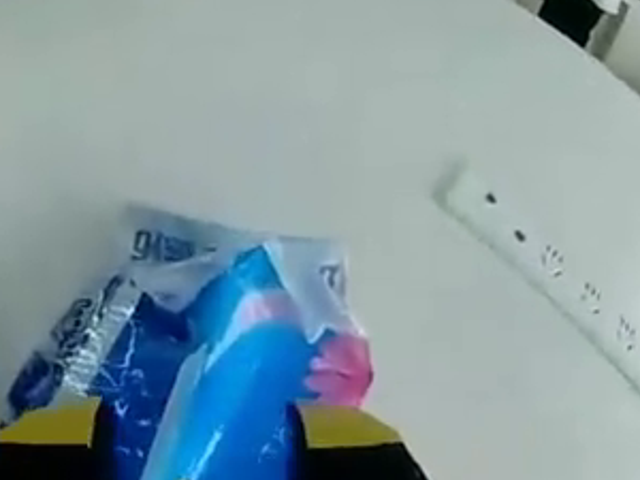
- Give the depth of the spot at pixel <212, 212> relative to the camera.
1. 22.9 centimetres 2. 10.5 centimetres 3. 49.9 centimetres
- 1
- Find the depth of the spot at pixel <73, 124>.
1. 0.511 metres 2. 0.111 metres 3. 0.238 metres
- 3
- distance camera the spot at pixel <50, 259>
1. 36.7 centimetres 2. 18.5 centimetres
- 2
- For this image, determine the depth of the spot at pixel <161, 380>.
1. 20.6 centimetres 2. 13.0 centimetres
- 2
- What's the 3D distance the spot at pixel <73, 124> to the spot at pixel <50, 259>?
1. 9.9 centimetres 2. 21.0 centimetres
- 1
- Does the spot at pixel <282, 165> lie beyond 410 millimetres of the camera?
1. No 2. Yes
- 1
